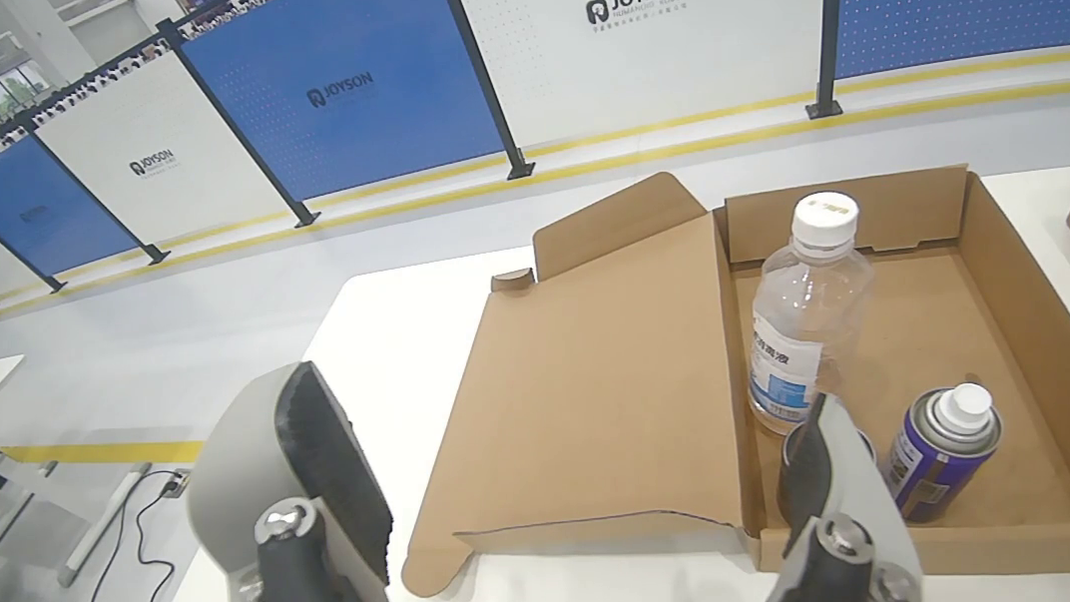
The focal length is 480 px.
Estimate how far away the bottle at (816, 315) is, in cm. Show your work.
Physical size ≈ 5.7 cm
Edges: (754, 294), (855, 328)
Apparent size = √((855 - 754)² + (328 - 294)²) = 107 px
Distance = focal length × physical size / apparent size = 480 × 5.7 / 107 = 25.6 cm
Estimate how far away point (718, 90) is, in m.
2.129
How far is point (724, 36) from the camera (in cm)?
195.5
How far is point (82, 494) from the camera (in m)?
1.789
